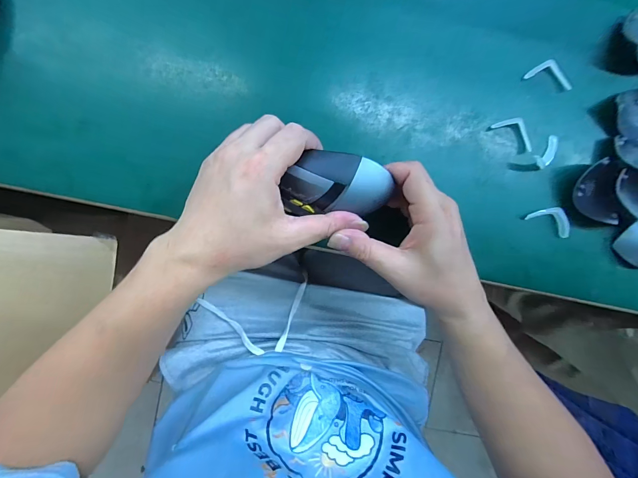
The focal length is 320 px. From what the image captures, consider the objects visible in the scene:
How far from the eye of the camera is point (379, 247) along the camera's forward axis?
0.844 feet

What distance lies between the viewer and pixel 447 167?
32.9 centimetres

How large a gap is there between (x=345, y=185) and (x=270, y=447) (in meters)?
0.24

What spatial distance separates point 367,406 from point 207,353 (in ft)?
0.70

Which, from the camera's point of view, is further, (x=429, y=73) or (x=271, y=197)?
(x=429, y=73)

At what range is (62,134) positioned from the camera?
0.984 feet

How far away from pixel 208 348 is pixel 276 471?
0.20 m

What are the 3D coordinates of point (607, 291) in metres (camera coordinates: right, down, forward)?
(0.311, 0.056, 0.352)

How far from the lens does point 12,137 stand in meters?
0.30

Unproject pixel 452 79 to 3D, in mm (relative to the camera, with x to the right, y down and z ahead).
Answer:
(134, -161, 323)

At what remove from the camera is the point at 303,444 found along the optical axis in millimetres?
297

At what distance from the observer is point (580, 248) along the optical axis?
0.34 m

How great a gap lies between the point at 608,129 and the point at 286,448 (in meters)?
0.45

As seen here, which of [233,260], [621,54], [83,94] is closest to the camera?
[233,260]

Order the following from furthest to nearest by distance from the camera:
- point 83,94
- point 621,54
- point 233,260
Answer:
point 621,54
point 83,94
point 233,260

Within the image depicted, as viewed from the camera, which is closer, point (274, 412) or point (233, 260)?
point (233, 260)

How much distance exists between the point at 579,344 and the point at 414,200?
447 millimetres

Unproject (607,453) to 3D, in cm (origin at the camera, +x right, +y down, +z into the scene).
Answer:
(71.4, 53.0, 81.0)

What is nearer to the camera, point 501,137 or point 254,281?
point 501,137

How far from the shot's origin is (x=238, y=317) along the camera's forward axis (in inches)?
17.48

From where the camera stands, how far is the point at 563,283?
0.35m

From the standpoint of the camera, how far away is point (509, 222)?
338 mm

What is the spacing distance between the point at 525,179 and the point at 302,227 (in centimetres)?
25.2
